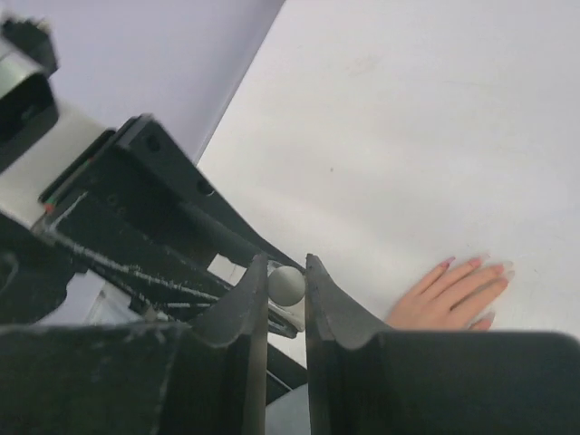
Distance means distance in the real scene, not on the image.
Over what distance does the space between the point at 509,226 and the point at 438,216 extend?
0.260ft

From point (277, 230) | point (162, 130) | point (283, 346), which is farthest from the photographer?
point (277, 230)

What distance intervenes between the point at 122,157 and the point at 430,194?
1.291 feet

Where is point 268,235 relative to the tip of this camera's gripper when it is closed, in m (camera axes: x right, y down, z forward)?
(-0.034, 0.003, 0.418)

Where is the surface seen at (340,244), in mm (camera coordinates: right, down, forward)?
(70, 31, 501)

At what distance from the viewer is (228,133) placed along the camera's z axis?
697 millimetres

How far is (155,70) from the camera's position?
662mm

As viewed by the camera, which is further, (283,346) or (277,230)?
(277,230)

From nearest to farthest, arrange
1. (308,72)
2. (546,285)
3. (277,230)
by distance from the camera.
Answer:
1. (546,285)
2. (277,230)
3. (308,72)

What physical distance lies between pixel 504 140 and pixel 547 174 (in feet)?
0.217

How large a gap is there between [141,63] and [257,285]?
2.189 feet

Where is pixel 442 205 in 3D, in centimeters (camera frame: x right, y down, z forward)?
(19.3, -2.1, 44.9)

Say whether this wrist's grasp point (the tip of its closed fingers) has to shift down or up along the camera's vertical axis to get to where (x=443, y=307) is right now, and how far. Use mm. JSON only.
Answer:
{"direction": "down", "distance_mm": 75}

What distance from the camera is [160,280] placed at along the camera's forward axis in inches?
6.47

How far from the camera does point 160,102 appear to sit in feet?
2.271

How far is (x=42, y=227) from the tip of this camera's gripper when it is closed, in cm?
10.6

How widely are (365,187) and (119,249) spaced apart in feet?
1.327

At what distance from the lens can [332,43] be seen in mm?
639

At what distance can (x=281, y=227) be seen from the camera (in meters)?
0.560

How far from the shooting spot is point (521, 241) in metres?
0.394

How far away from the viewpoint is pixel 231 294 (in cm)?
9.9

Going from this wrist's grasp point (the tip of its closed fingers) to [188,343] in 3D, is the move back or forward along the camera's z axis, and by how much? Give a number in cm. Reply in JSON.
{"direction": "back", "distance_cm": 11.4}

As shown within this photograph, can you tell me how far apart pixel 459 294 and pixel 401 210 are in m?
0.134

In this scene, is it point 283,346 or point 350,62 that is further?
point 350,62

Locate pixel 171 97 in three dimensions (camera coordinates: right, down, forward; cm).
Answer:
(-23.9, -25.0, 70.5)

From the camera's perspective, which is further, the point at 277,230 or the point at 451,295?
the point at 277,230

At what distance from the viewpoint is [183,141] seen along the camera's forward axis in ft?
2.497
